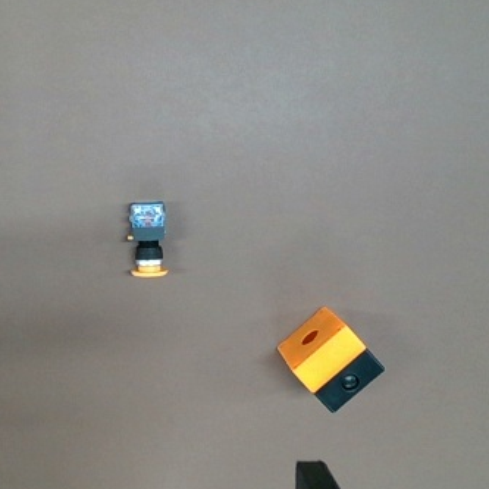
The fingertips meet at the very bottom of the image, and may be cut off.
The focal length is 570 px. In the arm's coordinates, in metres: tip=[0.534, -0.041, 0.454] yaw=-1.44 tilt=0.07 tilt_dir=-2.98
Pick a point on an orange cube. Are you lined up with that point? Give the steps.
Orange cube: pixel (328, 357)
Spot straight below the gripper: (150, 248)
Error right in the image ~ 0.176 m
Error up in the image ~ -0.106 m
Image right, in the arm's axes = (cos(yaw), sin(yaw)) = (cos(-1.44), sin(-1.44)) = (0.130, -0.991)
Image up, in the arm's axes = (-sin(yaw), cos(yaw)) = (0.991, 0.130)
Move = error right * image right + error up * image up = 0.176 * (0.130, -0.991) + (-0.106) * (0.991, 0.130) = (-0.082, -0.188) m
New position = tip + move = (0.534, -0.041) + (-0.082, -0.188) = (0.452, -0.229) m
Distance to move = sqrt((-0.082)**2 + (-0.188)**2) = 0.205 m
Lined up (within 0.02 m)? 0.205 >= 0.02, so no
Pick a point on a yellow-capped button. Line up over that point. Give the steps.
Yellow-capped button: pixel (151, 237)
Spot straight below the gripper: (150, 248)
Error right in the image ~ 0.002 m
Error up in the image ~ 0.012 m
Image right, in the arm's axes = (cos(yaw), sin(yaw)) = (cos(-1.44), sin(-1.44)) = (0.130, -0.991)
Image up, in the arm's axes = (-sin(yaw), cos(yaw)) = (0.991, 0.130)
Move = error right * image right + error up * image up = 0.002 * (0.130, -0.991) + 0.012 * (0.991, 0.130) = (0.012, 0.000) m
New position = tip + move = (0.534, -0.041) + (0.012, 0.000) = (0.546, -0.041) m
Distance to move = sqrt(0.012**2 + 0.000**2) = 0.012 m
Lined up before the move (within 0.02 m)? 0.012 < 0.02, so yes
